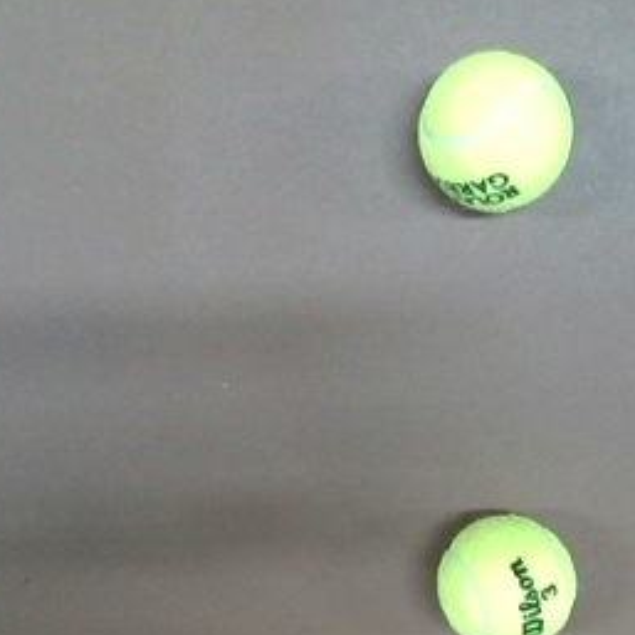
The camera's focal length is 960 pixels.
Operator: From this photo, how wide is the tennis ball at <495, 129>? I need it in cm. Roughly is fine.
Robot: 7 cm.
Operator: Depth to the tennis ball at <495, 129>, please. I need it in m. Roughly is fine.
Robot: 0.40 m.
